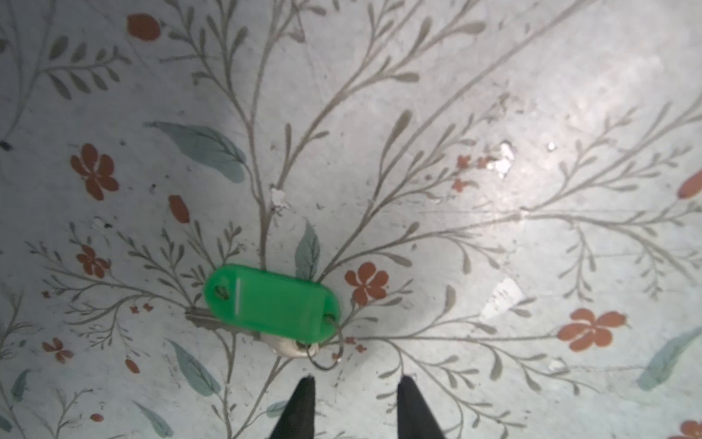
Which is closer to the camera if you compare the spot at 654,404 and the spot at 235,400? spot at 654,404
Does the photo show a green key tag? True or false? true
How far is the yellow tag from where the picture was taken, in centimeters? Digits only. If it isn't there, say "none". none
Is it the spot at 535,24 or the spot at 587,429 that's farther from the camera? spot at 587,429
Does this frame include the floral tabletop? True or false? true
